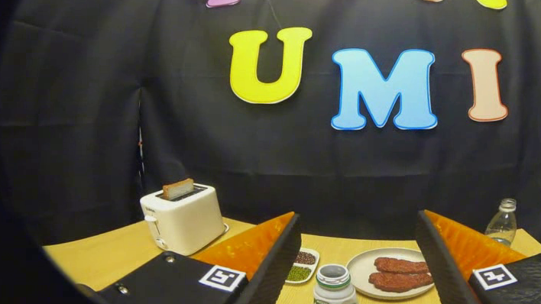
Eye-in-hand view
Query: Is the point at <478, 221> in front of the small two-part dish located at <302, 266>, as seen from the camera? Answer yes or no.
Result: no
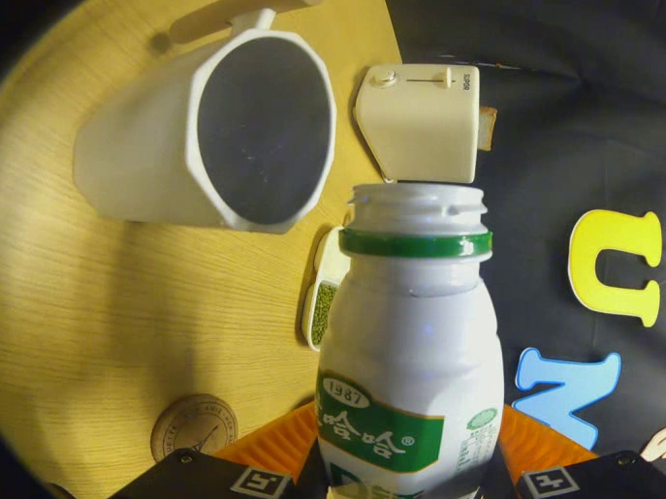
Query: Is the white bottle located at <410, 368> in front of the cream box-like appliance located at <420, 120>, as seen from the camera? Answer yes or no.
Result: yes
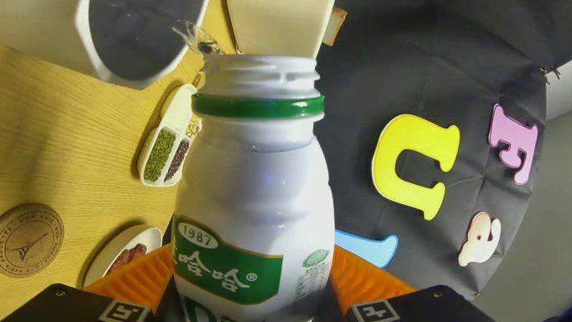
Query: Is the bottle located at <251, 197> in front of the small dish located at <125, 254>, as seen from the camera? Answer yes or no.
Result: yes
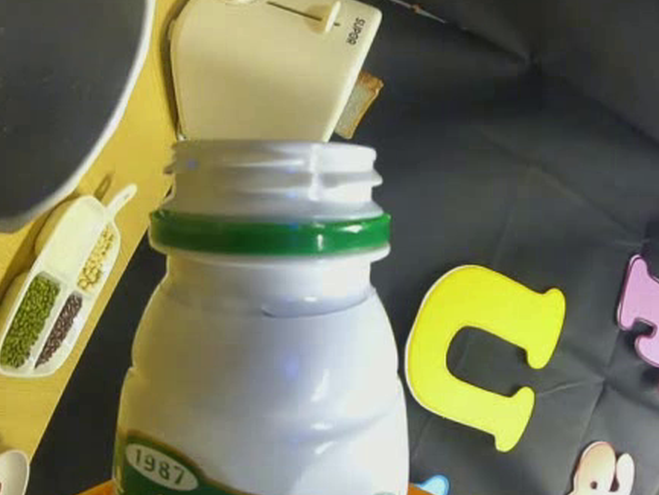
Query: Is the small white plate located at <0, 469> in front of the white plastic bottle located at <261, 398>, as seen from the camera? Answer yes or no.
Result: no
